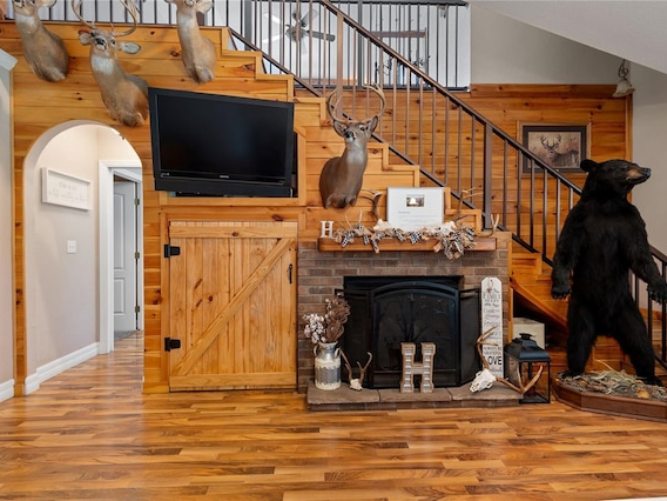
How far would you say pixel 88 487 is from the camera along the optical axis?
6.99 feet

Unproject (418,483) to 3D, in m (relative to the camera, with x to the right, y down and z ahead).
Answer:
(0.39, 1.06, 2.14)

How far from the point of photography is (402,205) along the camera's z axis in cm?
359

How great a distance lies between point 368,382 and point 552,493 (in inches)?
59.4

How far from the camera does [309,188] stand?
11.9 ft

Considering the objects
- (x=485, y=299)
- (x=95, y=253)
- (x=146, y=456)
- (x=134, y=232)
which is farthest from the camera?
(x=134, y=232)

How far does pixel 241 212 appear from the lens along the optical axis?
11.7ft

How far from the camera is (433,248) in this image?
344cm

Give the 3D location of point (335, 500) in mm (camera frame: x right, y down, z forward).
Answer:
(8, 1063, 2006)

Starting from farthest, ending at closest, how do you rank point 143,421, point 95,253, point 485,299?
point 95,253
point 485,299
point 143,421

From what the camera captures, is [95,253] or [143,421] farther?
[95,253]

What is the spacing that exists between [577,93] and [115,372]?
5460 mm

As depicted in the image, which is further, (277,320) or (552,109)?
(552,109)

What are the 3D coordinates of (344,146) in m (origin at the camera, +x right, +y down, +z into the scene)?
(0.09, -0.81, 3.65)

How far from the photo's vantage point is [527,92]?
5.12m

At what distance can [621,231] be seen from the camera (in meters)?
3.23

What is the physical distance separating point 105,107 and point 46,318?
1879mm

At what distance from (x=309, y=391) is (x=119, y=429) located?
3.97 ft

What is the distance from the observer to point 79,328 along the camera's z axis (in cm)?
457

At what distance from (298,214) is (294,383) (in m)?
1.29

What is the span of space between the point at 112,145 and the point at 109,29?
5.22 ft

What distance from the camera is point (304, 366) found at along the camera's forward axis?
3.54 metres

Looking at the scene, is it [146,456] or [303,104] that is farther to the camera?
[303,104]
